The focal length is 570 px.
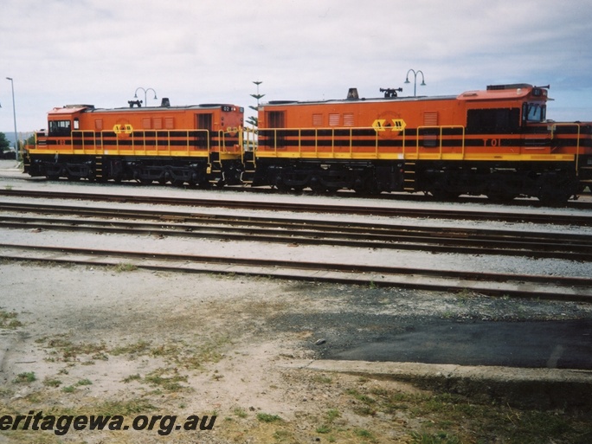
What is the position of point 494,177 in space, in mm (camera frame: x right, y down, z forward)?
(6550, -1458, 19162)

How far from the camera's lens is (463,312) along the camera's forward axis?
7786mm

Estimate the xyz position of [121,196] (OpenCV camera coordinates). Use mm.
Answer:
(-6002, -864, 19521)

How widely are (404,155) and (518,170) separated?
12.3 ft

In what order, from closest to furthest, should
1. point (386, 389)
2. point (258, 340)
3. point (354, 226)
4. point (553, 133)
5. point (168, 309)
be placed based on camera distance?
point (386, 389) → point (258, 340) → point (168, 309) → point (354, 226) → point (553, 133)

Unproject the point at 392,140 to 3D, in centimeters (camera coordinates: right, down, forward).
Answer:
(343, -290, 2054)

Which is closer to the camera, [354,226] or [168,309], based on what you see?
[168,309]

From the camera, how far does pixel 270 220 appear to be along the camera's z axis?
1470 centimetres

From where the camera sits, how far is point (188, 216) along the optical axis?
15609 mm

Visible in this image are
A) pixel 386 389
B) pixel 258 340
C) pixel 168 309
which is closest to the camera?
pixel 386 389

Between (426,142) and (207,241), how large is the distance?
1017cm

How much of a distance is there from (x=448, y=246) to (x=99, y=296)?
709 centimetres

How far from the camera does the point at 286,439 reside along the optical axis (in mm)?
4356

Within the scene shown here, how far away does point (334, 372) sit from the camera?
563cm

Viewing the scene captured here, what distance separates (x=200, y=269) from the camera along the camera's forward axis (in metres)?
10.1

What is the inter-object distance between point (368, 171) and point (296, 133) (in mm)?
3205

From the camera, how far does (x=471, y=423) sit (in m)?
4.73

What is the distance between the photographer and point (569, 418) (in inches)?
190

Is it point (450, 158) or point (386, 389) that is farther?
point (450, 158)

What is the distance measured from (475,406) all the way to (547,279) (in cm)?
500

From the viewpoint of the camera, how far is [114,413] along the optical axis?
15.5 feet

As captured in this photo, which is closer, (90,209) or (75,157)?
(90,209)

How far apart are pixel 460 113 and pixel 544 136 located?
2764 millimetres
